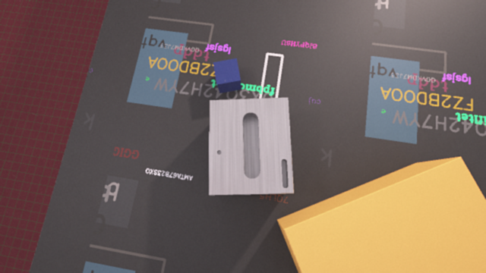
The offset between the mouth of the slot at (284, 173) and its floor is 12 mm.
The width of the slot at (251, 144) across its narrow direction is 17 mm.
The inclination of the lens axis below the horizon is 79°.
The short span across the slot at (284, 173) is 6 mm.
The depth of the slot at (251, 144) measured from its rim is 16 mm.
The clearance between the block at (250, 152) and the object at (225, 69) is 32 mm.
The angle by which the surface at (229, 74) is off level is 0°.
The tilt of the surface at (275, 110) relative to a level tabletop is 0°.
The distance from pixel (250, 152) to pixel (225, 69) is 114 mm.
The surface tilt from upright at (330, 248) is 90°.
